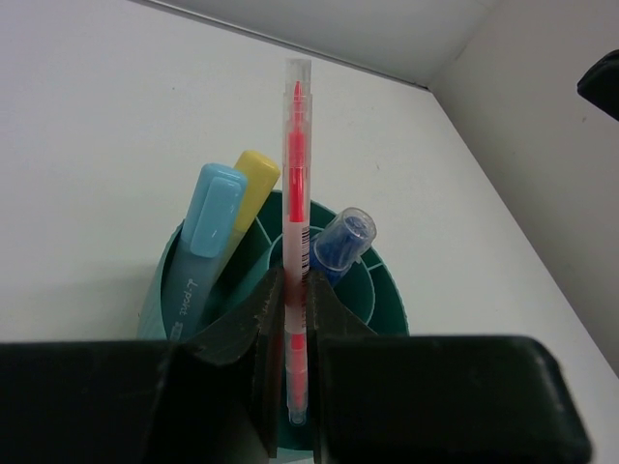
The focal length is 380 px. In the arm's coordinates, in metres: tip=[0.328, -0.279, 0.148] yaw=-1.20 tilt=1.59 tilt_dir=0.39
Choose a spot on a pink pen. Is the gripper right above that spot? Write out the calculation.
Pink pen: pixel (297, 97)
Where the gripper would land: (295, 279)
Offset right in the picture ≈ -0.029 m
Offset up in the picture ≈ 0.031 m
Picture right, in the arm's axes = (cos(yaw), sin(yaw)) = (cos(-1.20), sin(-1.20)) = (0.362, -0.932)
Picture up, in the arm's axes = (-sin(yaw), cos(yaw)) = (0.932, 0.362)
Move = offset right × picture right + offset up × picture up = -0.029 × (0.362, -0.932) + 0.031 × (0.932, 0.362) = (0.018, 0.038) m
New position = tip + move = (0.328, -0.279) + (0.018, 0.038) = (0.346, -0.241) m
Distance to move = √(0.018² + 0.038²) = 0.042 m
Lined up (within 0.02 m)? 0.042 ≥ 0.02, so no
